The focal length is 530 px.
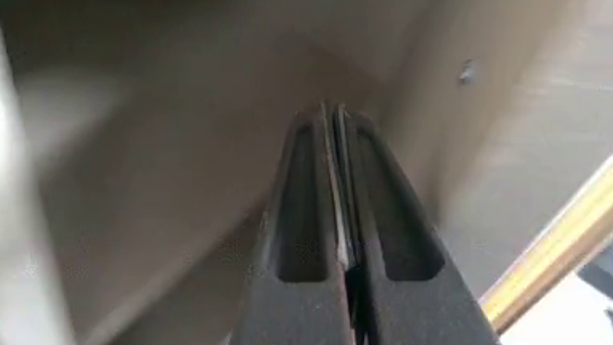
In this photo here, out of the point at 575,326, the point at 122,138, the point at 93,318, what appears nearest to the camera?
the point at 93,318

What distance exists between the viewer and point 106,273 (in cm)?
33.9

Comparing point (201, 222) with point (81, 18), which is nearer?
point (201, 222)

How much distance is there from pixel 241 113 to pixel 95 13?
194 mm

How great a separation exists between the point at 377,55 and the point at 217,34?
0.536ft

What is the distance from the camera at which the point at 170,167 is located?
0.406 m

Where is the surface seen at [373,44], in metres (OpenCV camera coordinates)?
(0.064, -0.124, 0.499)

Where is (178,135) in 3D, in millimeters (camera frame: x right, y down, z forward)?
(-105, -31, 428)

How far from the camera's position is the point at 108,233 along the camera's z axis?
1.175 ft

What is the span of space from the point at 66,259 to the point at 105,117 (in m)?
0.133

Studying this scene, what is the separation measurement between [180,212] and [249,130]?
0.102 m

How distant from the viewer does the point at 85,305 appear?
0.322 meters

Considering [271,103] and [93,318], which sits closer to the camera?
[93,318]

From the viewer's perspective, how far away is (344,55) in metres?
0.526

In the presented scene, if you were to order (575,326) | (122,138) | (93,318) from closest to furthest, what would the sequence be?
(93,318), (122,138), (575,326)

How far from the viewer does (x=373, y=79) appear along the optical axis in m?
0.519

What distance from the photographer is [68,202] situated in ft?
1.201

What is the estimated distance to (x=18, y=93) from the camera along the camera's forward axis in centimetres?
42.2

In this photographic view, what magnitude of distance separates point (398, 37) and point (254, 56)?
0.463ft

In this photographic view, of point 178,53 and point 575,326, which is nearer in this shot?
point 178,53

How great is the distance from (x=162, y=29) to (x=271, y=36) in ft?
0.363

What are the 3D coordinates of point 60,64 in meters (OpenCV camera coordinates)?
(-0.219, -0.096, 0.454)

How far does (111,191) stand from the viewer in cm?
38.1
